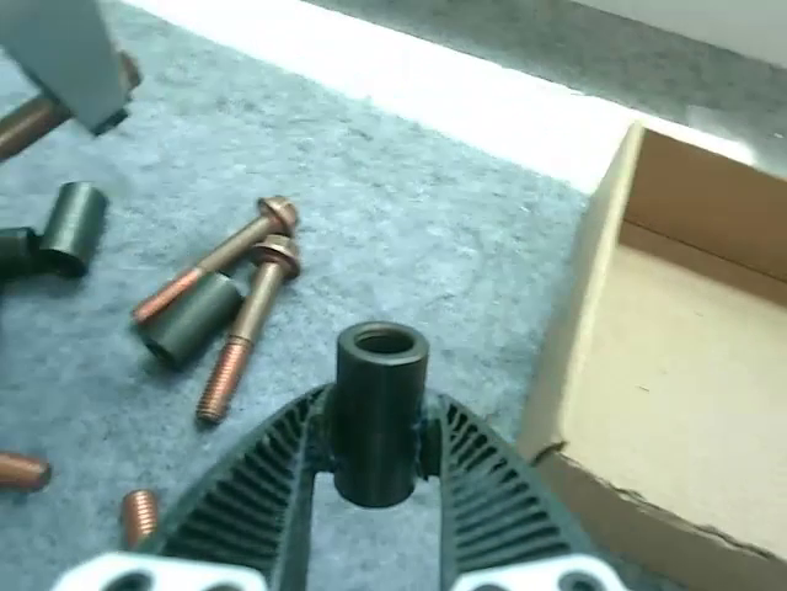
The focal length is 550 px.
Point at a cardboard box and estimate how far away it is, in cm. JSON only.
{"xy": [578, 321], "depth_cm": 16.6}
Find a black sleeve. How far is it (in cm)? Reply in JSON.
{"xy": [381, 405], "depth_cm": 10.7}
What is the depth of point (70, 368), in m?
0.19
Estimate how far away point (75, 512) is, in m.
0.16
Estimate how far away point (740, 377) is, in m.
0.22
